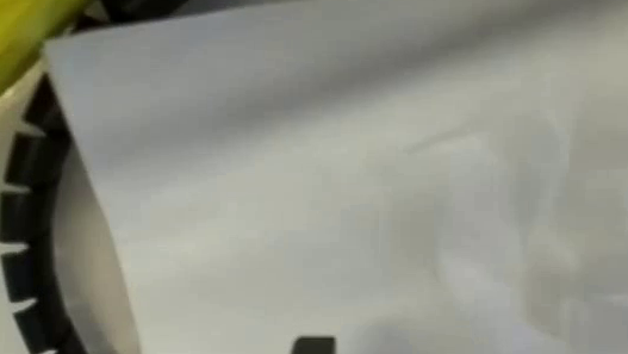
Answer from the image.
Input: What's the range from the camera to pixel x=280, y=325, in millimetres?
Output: ~189 millimetres
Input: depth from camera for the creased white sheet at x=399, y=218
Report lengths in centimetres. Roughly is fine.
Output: ~18 centimetres
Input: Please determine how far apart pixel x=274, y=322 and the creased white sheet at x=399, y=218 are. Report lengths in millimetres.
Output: ~37 millimetres
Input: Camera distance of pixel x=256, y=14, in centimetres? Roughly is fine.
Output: ~16 centimetres
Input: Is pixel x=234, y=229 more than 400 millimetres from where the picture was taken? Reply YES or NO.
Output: NO
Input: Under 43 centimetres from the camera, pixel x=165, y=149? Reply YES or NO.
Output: YES
